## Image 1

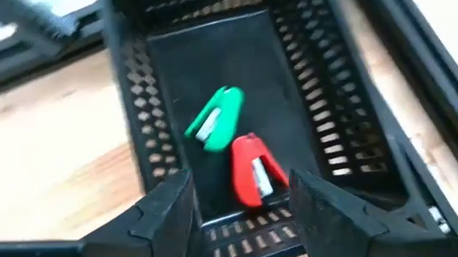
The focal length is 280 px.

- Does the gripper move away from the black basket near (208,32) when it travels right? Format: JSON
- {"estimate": true}
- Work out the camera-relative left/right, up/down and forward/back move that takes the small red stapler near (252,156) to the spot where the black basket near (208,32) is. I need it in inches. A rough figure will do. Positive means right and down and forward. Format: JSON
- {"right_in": -1, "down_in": -3, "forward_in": 1}
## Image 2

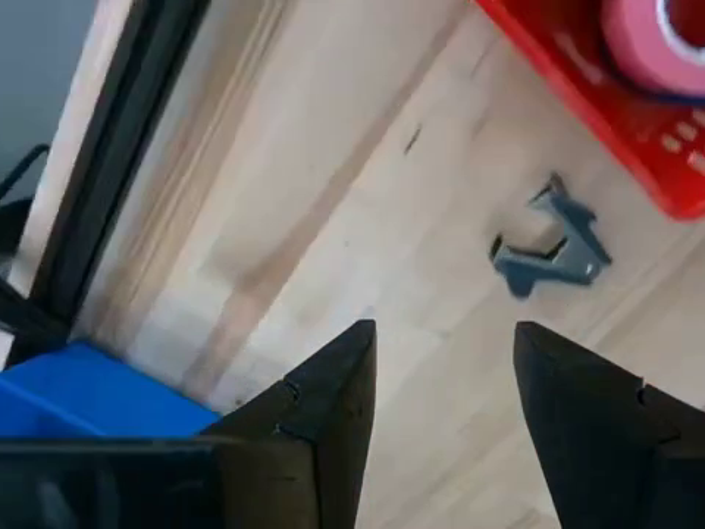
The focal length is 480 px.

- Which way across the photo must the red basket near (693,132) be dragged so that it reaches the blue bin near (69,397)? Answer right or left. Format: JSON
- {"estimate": "left"}
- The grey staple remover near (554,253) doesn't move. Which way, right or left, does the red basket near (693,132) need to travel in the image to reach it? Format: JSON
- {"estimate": "left"}
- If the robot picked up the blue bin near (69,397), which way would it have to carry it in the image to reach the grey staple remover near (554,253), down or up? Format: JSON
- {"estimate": "up"}
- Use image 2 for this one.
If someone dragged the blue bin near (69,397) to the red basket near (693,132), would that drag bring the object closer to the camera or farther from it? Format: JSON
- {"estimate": "closer"}
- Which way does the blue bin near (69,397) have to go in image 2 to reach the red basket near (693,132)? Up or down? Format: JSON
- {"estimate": "up"}
